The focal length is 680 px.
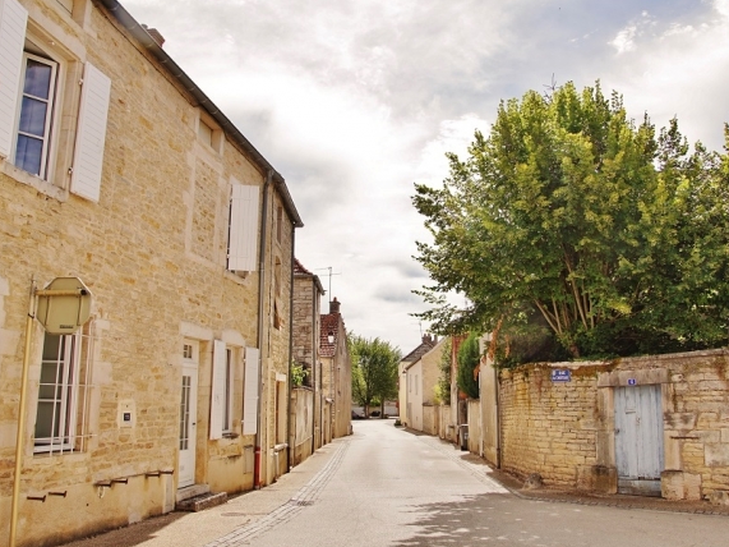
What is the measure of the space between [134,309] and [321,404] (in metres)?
18.7

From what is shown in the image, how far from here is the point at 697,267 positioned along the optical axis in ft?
34.6

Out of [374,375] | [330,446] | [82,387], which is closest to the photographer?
[82,387]

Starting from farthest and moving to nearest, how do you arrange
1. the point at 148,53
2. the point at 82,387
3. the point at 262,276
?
the point at 262,276 > the point at 148,53 > the point at 82,387

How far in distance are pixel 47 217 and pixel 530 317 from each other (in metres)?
9.51

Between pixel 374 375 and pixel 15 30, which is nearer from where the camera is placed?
pixel 15 30

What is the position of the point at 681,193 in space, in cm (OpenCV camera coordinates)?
(517, -130, 1085)

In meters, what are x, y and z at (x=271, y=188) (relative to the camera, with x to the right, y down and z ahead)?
(-1.96, -1.80, 14.52)

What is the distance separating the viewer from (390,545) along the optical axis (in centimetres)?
703

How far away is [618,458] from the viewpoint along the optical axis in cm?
1087

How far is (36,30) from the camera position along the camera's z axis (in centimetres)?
696

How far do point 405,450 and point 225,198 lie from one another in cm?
1425

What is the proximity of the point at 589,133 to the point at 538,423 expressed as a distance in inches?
217

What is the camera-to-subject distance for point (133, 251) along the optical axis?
8.67 m

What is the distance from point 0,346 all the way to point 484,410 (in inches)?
582

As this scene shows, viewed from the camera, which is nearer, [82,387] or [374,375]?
[82,387]

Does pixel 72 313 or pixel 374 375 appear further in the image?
pixel 374 375

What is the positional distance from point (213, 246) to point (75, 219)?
3908 mm

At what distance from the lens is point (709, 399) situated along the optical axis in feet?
32.3

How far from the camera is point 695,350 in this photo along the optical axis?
1047 cm

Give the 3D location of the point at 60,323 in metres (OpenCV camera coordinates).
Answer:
(-2.81, 0.47, 6.49)

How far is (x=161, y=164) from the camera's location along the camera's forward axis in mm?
9542

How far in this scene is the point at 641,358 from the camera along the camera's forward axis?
419 inches
